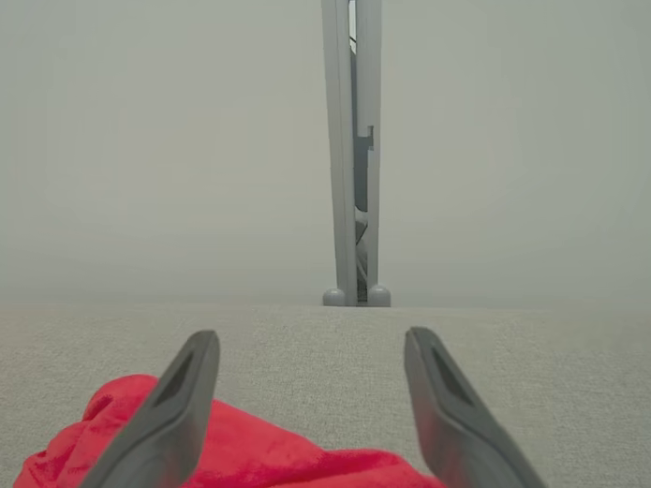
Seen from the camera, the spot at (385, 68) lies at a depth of 66.7 cm.
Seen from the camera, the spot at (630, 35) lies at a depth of 61.7 cm.
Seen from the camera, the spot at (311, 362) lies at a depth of 38.7 cm.
